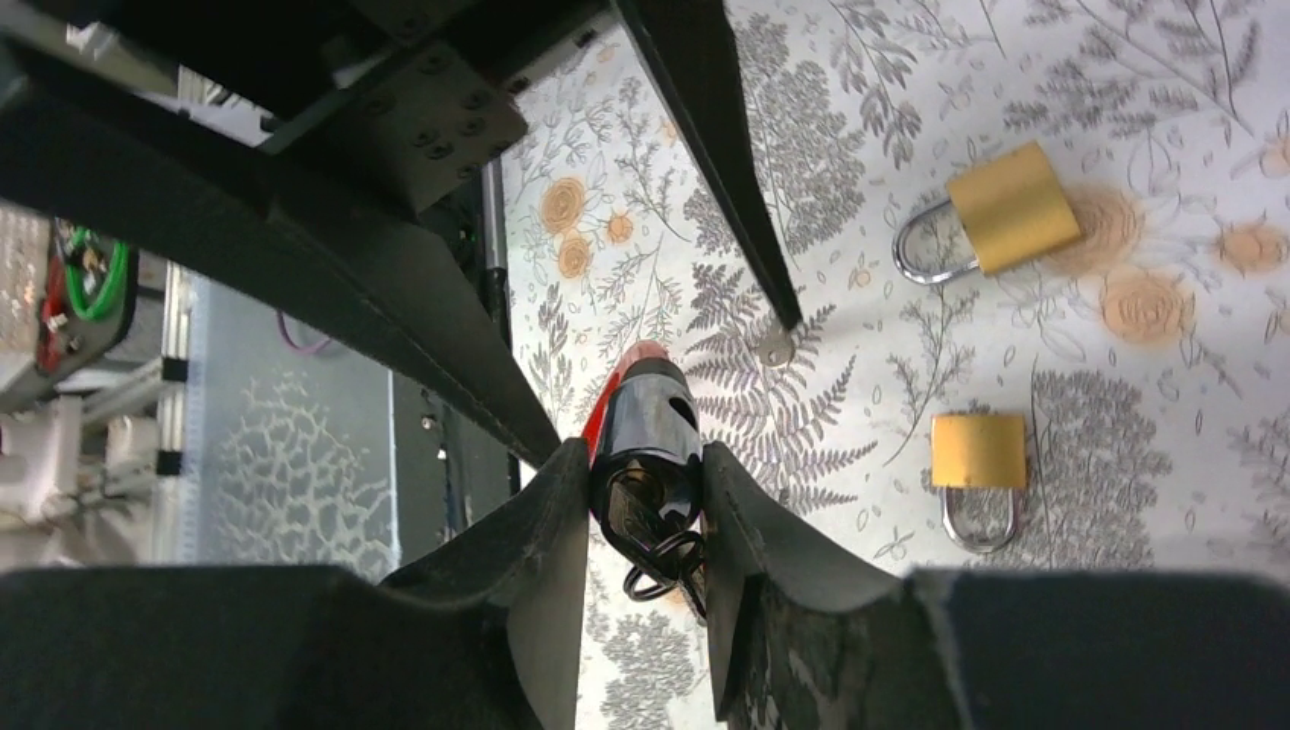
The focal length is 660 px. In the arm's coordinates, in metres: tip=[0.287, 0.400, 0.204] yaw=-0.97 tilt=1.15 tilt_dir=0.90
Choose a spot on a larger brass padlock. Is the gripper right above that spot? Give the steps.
Larger brass padlock: pixel (1009, 204)
Going straight down, the gripper lands at: (647, 453)
Gap right in the picture ≈ 0.065 m
Gap up in the picture ≈ 0.111 m
Picture right, in the arm's axes = (cos(yaw), sin(yaw)) = (cos(-0.97), sin(-0.97)) = (0.565, -0.825)
Picture up, in the arm's axes = (-sin(yaw), cos(yaw)) = (0.825, 0.565)
Move = gap right × picture right + gap up × picture up = 0.065 × (0.565, -0.825) + 0.111 × (0.825, 0.565) = (0.128, 0.009) m
Goal = tip + move = (0.287, 0.400) + (0.128, 0.009) = (0.415, 0.409) m
Distance to move = √(0.128² + 0.009²) = 0.128 m
Lined up (within 0.02 m)? 0.128 ≥ 0.02, so no
